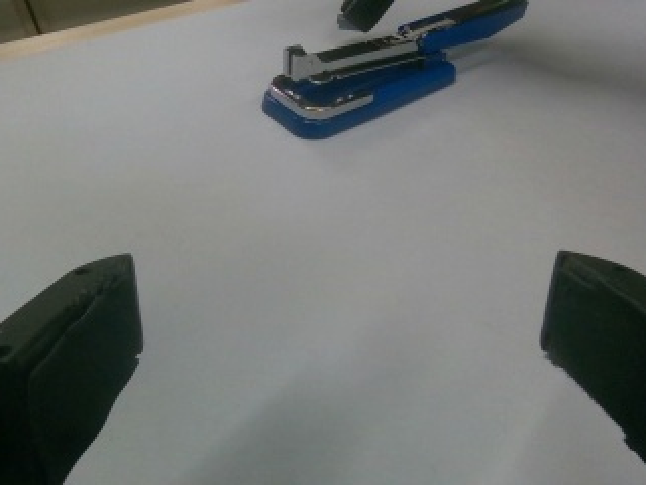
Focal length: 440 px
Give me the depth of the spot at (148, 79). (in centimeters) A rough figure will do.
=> Depth: 30cm.
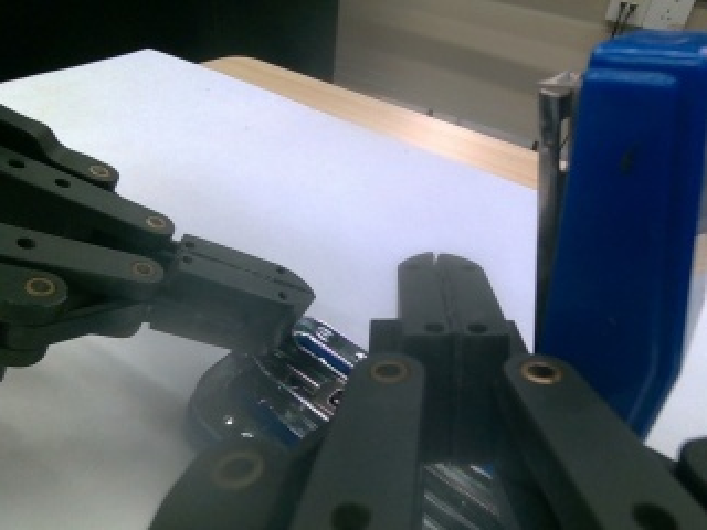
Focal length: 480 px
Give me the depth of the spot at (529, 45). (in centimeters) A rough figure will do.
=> Depth: 119cm.
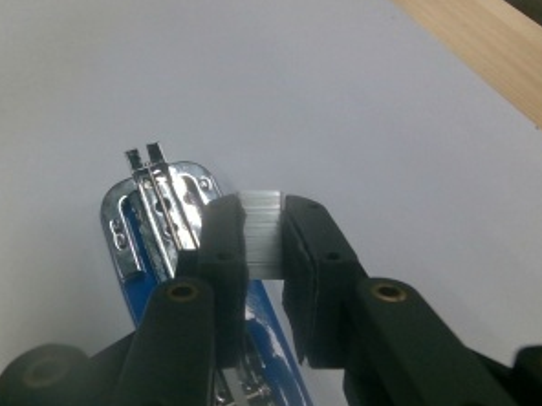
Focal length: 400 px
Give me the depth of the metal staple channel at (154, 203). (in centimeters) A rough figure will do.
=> Depth: 16cm.
